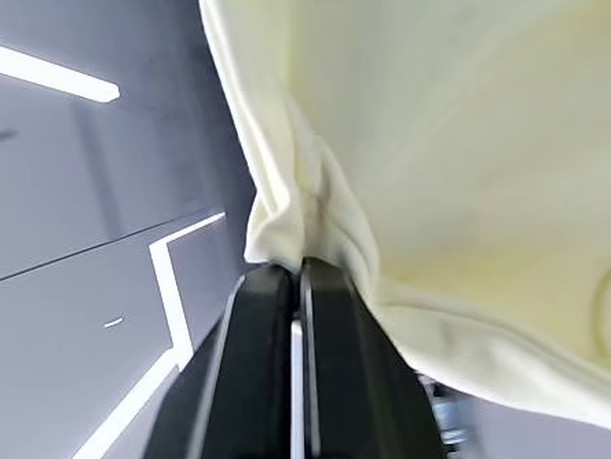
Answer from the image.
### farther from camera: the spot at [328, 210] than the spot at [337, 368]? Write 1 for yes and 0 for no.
1

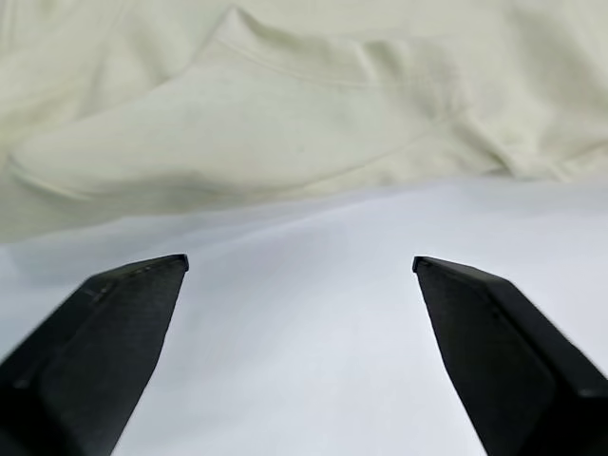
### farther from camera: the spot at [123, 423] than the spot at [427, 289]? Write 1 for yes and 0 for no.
0

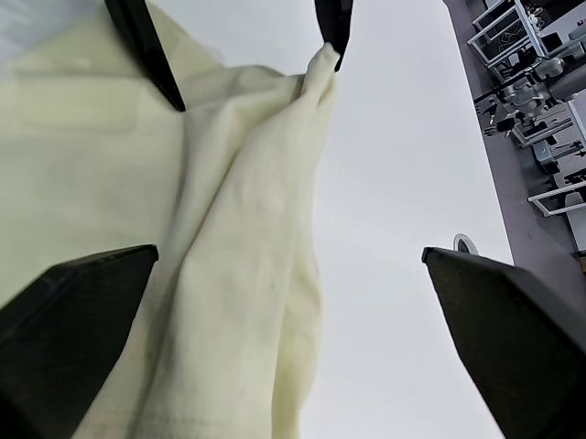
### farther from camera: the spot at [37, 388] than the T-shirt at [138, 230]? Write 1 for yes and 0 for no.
0

